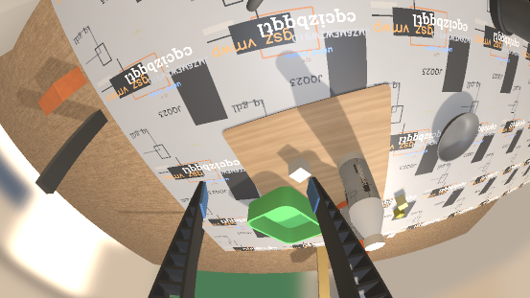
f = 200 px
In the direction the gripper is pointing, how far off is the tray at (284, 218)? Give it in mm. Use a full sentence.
The forward distance from the fingertips along the gripper's pointing direction to the tray at (284, 218) is 202 mm.

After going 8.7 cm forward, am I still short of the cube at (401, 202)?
yes

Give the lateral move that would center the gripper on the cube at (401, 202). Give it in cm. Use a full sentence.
The lateral shift required before the jaws line up with the cube at (401, 202) is 37.3 cm to the right.

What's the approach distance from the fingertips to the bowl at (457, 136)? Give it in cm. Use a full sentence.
Moving straight along its axis, the tool tip reaches the level of the bowl at (457, 136) after 11.2 cm.

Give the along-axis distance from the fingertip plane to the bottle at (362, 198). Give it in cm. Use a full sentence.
Measured along the approach axis, the fingertips are short of the bottle at (362, 198) by 6.4 cm.

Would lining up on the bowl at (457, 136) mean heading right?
yes

